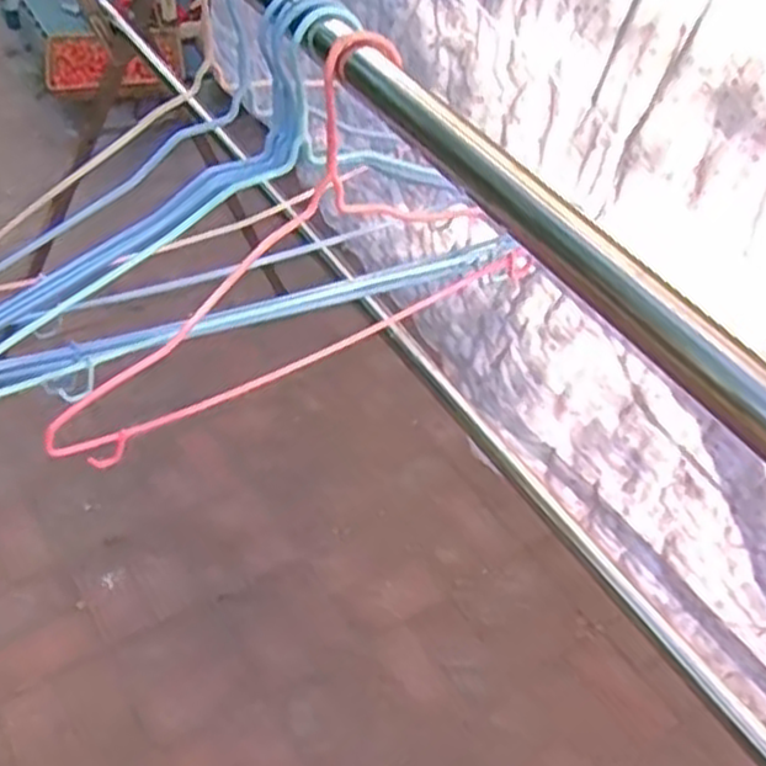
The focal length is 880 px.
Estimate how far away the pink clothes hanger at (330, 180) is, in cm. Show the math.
Endpoints: (64, 457), (517, 250)
Real size ≈ 29.2 cm
Apparent size = √((517 - 64)² + (457 - 250)²) = 498 px
Depth = focal length × real size / apparent size = 880 × 29.2 / 498 = 51.6 cm
